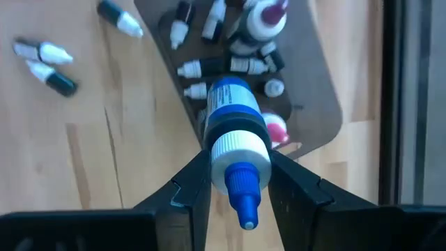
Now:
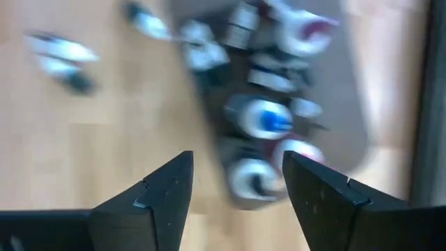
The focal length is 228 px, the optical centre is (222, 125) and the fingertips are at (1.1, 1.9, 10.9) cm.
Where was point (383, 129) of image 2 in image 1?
[354, 102]
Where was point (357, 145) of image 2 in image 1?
[332, 122]
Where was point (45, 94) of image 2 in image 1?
[34, 97]
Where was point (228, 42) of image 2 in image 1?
[203, 34]
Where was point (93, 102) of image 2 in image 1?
[79, 101]
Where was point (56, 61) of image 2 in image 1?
[40, 66]
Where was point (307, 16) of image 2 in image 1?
[272, 1]
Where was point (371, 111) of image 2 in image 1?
[342, 85]
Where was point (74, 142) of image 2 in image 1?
[65, 141]
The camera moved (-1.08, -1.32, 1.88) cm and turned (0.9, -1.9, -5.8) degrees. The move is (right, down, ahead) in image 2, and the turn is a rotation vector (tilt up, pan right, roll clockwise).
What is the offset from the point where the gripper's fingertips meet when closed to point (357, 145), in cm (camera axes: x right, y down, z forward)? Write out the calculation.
Match in image 1: (332, 122)
Lens distortion: small
Corrected for the turn = (332, 122) rotated by (-0.9, 1.9, 5.8) degrees = (341, 137)
Parallax in x = 341 - 357 = -16 px
Pixels from centre = 341 - 222 = 119 px
Depth = (focal length * move right - pixels from centre * move ahead) / parallax = (228 * (-1.08) - 119 * 1.88) / (-16) = (-246.24 - 223.72) / (-16) = -469.96 / (-16) = 29.4 cm
Right of the camera ≈ 17.6 cm
Down from the camera ≈ 2.5 cm
From the fingertips = (right, down, depth) - fingertips = (17.6, 2.5, 29.4) - (1.1, 1.9, 10.9) = (16.5, 0.6, 18.5) cm
Would closing now pinch that exact spot? no
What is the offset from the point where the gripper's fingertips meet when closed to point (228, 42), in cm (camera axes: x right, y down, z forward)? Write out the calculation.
Match in image 1: (203, 34)
Lens distortion: small
Corrected for the turn = (203, 34) rotated by (-0.9, 1.9, 5.8) degrees = (220, 37)
Parallax in x = 220 - 228 = -8 px, too small to triangulate
Depth by eye ≈ 24.2 cm
Right of the camera = (x - centre x) * depth / focal length = (228 - 222) * 24.2 / 228 = 0.6 cm
Down from the camera = (y - centre y) * depth / focal length = (42 - 125) * 24.2 / 228 = -8.8 cm
From the fingertips = (right, down, depth) - fingertips = (0.6, -8.8, 24.2) - (1.1, 1.9, 10.9) = (-0.5, -10.7, 13.3) cm
Would closing now pinch that exact spot? no
